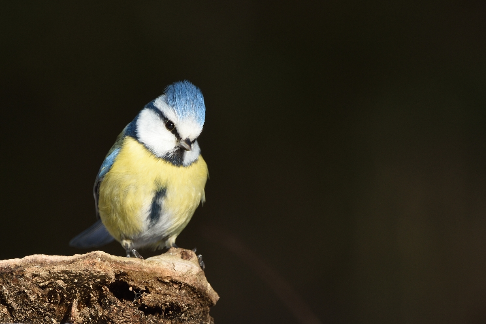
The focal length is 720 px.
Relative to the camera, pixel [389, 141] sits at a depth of 453 mm.
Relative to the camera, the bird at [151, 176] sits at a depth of 315 mm.
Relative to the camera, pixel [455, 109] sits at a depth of 437 mm.
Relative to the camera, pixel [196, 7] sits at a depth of 454 mm.
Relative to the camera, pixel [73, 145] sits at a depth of 454 mm.
